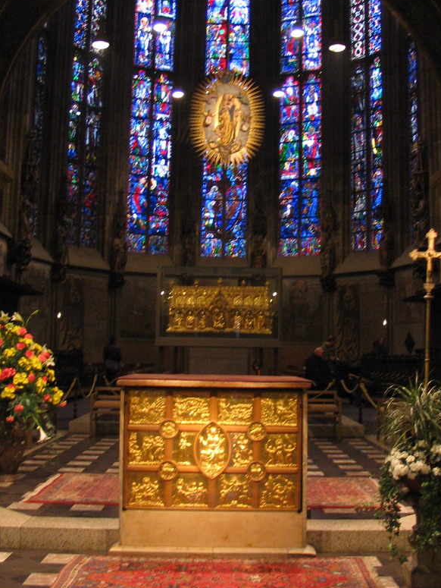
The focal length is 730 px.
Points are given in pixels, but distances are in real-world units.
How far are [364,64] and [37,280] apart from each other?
38.7 ft

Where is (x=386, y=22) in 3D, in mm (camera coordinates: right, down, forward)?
(4879, -7996, 21480)

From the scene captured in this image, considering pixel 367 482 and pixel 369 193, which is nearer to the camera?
pixel 367 482

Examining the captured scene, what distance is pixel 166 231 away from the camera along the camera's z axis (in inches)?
939

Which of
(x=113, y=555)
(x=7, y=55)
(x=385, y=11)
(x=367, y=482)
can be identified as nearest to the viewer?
(x=113, y=555)

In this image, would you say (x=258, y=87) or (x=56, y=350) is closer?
(x=56, y=350)

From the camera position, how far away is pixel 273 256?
23.4 metres

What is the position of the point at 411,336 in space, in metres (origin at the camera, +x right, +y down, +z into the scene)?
(5.00, 1.11, 19.22)

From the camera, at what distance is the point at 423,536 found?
4550 mm

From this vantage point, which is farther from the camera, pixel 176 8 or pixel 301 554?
pixel 176 8

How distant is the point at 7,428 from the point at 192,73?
1879cm

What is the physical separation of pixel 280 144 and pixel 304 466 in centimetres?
1955

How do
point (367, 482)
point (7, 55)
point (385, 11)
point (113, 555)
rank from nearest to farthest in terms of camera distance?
1. point (113, 555)
2. point (367, 482)
3. point (7, 55)
4. point (385, 11)

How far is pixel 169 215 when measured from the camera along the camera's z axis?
23839 millimetres

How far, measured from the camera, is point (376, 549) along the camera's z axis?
18.7ft

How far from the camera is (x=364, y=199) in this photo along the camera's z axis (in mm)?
22202

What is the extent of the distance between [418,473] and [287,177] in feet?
65.0

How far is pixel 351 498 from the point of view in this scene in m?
6.87

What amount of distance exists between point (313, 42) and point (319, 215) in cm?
573

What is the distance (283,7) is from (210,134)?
45.2 feet

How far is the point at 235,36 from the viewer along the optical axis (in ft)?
79.9

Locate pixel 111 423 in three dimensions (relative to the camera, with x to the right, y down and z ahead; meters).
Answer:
(-1.78, 2.12, 12.03)

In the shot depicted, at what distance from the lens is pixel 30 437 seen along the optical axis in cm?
770
